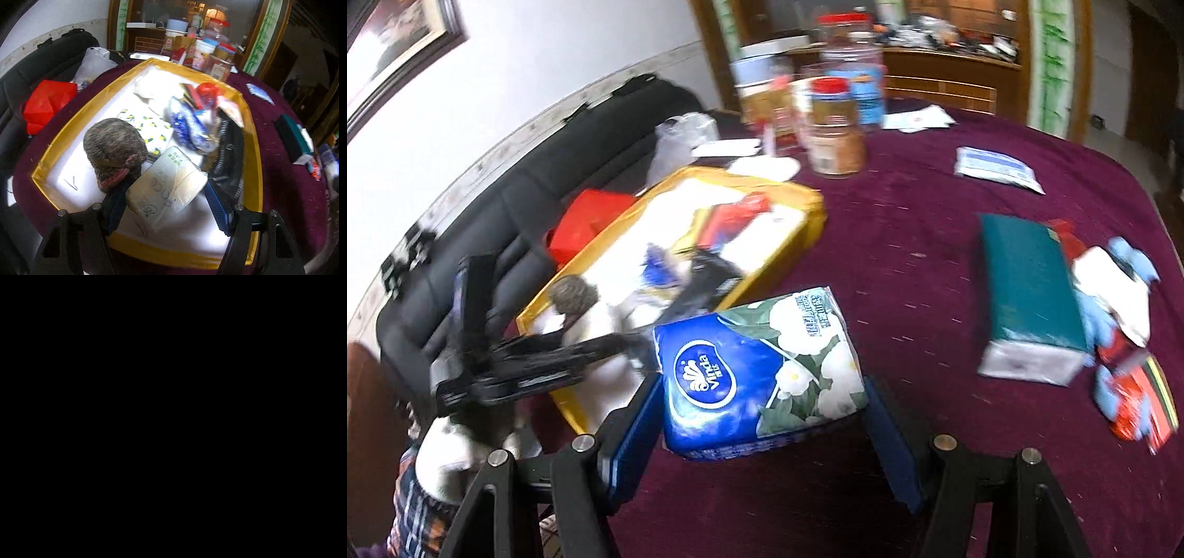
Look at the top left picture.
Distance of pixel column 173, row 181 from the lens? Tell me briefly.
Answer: Its depth is about 101 millimetres.
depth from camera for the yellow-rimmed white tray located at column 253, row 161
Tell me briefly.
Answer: About 148 millimetres.
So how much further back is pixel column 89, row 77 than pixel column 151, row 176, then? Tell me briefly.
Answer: Roughly 557 millimetres.
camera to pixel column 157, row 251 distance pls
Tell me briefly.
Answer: The depth is 95 millimetres.
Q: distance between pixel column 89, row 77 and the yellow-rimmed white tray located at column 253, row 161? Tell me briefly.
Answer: approx 941 millimetres
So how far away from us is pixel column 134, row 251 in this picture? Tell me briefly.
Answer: About 90 millimetres.
